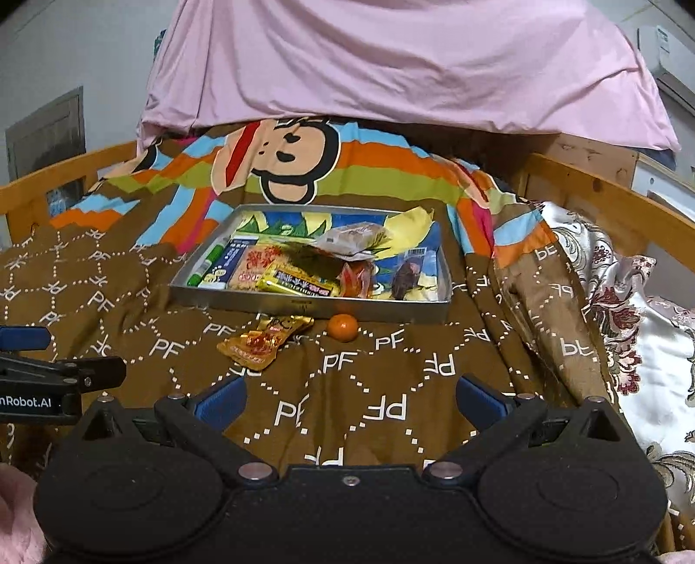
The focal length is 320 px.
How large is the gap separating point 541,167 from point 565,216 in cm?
26.3

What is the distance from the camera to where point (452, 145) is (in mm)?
813

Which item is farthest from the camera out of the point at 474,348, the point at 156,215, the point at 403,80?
the point at 403,80

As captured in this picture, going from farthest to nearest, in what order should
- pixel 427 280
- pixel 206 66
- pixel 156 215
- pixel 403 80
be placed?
pixel 206 66
pixel 403 80
pixel 156 215
pixel 427 280

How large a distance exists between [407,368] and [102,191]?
69.9cm

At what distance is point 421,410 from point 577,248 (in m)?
0.349

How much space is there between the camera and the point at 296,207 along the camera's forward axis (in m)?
0.552

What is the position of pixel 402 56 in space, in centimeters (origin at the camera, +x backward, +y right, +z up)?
(-60.0, 11.8, 57.1)

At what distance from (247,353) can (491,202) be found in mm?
551

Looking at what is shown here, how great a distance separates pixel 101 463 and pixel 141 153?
99.8 centimetres

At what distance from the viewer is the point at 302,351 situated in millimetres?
307

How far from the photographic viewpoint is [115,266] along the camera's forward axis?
0.388 m

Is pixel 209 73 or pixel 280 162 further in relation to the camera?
pixel 209 73

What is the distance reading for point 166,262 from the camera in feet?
1.402

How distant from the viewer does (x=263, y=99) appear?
722 millimetres

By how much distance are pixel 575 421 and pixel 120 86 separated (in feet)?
5.336

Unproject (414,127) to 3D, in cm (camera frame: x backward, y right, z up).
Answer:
(-72.7, 15.5, 43.2)

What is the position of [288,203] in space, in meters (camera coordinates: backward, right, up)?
(-0.597, -0.122, 0.184)

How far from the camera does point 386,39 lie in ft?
1.963

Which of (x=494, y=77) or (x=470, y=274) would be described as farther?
(x=494, y=77)

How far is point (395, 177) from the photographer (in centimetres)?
62.1

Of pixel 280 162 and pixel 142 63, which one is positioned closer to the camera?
pixel 280 162

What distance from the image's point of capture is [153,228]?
1.589 feet
